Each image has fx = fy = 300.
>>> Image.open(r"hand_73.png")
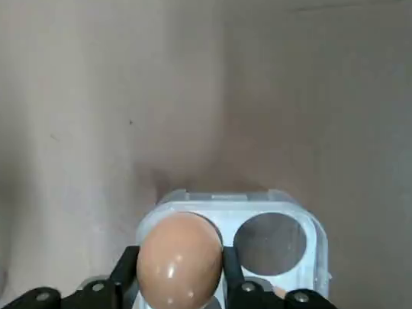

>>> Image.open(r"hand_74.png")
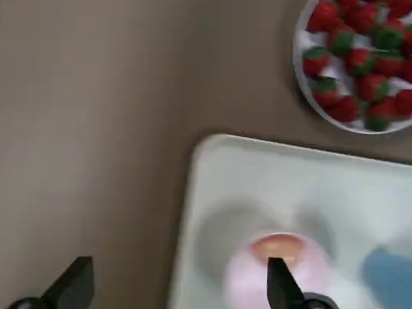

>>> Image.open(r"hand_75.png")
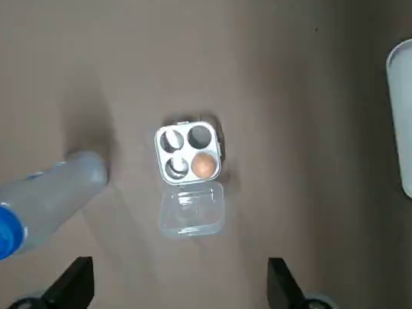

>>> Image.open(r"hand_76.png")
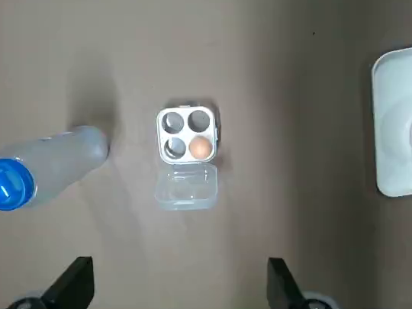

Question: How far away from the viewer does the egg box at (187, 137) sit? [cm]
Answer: Around 54.0 centimeters.

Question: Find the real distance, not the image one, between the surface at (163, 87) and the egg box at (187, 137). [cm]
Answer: Around 10.1 centimeters.

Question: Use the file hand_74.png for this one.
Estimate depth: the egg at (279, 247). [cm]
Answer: Around 35.1 centimeters.

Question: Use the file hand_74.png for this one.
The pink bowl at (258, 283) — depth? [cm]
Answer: Around 35.6 centimeters.

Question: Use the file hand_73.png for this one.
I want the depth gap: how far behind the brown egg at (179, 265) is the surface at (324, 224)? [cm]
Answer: Around 6.7 centimeters.

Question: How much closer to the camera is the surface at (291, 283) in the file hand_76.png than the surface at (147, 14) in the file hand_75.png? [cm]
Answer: 37.1 centimeters.

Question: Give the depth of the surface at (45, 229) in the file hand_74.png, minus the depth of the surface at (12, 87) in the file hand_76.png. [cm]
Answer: -22.0 centimeters.

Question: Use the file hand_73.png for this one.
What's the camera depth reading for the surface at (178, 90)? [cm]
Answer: Around 18.2 centimeters.

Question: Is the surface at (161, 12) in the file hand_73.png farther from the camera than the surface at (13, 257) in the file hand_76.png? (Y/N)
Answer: N.

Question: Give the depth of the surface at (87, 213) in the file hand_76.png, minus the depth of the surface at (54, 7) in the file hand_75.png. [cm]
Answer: 11.5 centimeters.

